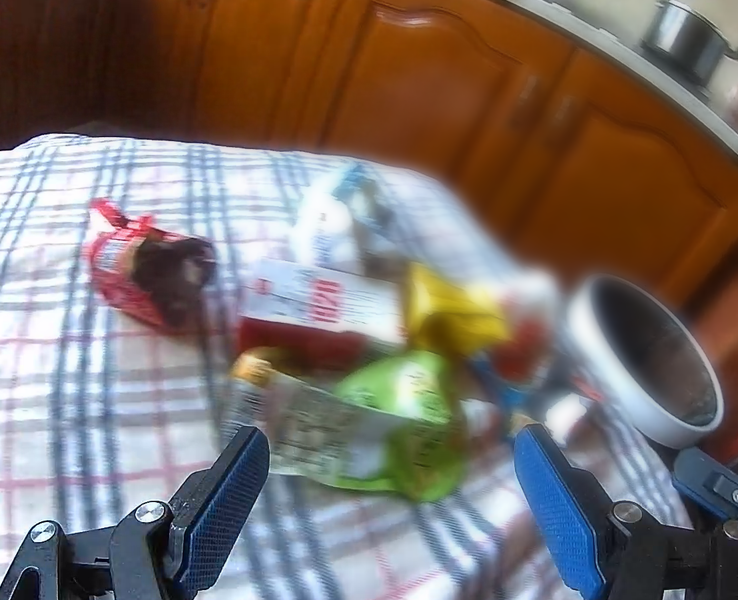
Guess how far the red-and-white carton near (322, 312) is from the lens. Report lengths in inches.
roughly 8.3 in
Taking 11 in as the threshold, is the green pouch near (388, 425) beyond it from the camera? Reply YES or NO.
NO
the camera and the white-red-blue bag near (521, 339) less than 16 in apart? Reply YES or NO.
YES
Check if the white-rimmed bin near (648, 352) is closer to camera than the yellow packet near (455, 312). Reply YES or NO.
NO
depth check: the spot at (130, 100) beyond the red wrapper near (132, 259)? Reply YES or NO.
YES
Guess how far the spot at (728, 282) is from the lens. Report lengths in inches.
roughly 24.1 in
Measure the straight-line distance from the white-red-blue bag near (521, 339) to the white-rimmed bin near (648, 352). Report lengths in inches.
roughly 11.6 in
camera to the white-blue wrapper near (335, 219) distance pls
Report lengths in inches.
roughly 8.8 in
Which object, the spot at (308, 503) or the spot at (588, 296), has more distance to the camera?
the spot at (588, 296)
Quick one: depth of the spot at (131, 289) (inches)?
roughly 6.6 in
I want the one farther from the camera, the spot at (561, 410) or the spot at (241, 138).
the spot at (241, 138)
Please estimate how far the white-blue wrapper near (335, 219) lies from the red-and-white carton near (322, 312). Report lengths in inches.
roughly 2.0 in
